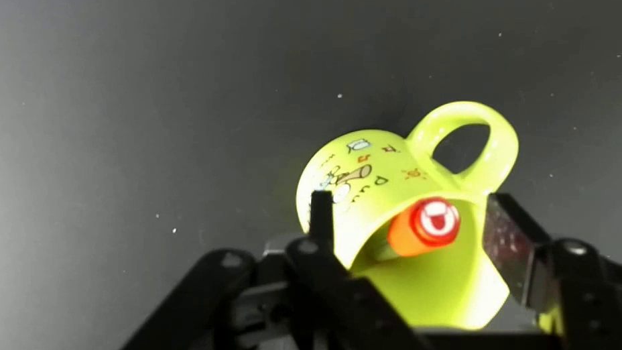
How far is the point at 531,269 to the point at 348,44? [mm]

171

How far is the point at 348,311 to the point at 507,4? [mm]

250

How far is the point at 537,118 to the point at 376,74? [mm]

118

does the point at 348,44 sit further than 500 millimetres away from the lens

No.

